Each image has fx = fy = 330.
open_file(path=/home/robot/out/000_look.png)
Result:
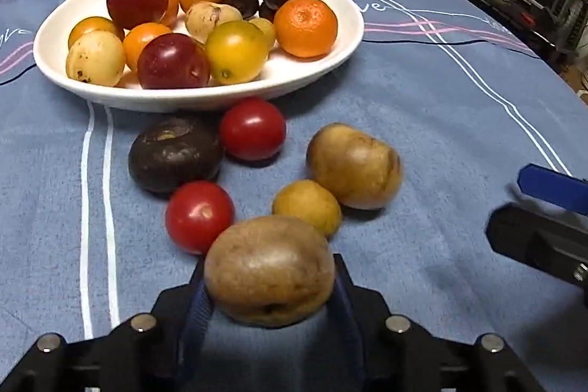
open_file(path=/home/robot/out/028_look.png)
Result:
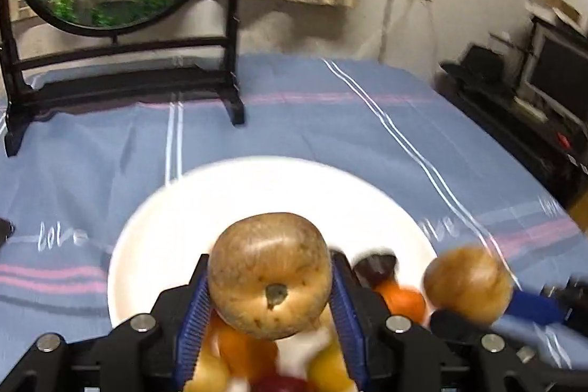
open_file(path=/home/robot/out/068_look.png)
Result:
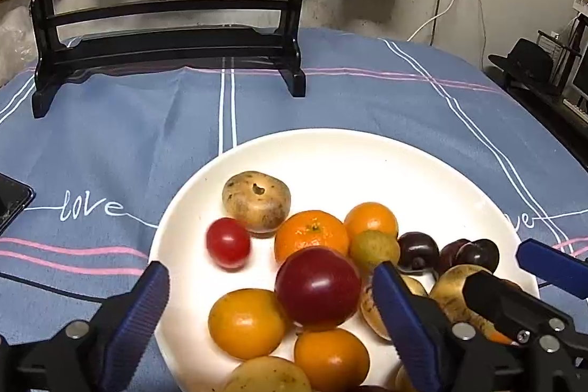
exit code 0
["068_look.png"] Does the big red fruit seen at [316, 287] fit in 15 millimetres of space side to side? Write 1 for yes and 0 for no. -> 0
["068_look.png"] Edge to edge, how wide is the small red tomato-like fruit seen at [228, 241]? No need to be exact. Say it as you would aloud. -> Twenty-seven millimetres
